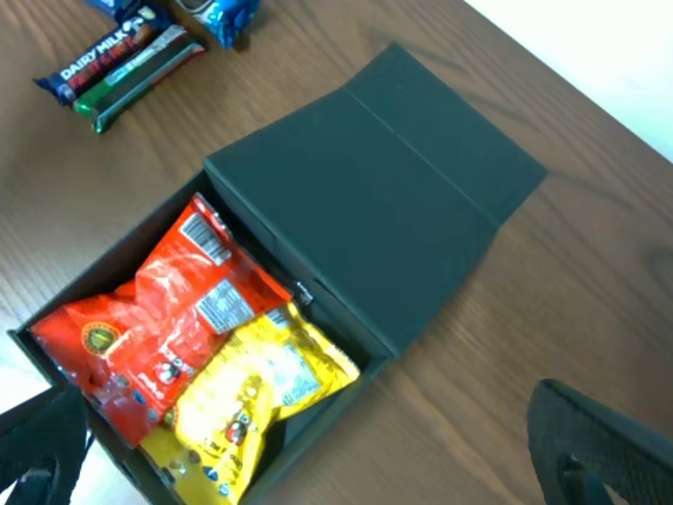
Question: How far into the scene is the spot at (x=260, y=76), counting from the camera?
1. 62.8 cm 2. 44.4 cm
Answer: 2

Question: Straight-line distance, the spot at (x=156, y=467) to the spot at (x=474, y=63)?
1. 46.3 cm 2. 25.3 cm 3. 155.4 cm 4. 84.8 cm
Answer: 1

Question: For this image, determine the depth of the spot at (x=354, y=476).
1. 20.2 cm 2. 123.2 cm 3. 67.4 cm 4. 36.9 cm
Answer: 4

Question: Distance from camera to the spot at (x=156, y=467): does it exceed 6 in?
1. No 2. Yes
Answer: 2

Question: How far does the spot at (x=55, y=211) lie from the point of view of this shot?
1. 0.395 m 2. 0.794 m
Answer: 1

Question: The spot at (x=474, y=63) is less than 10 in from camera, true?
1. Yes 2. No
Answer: 2

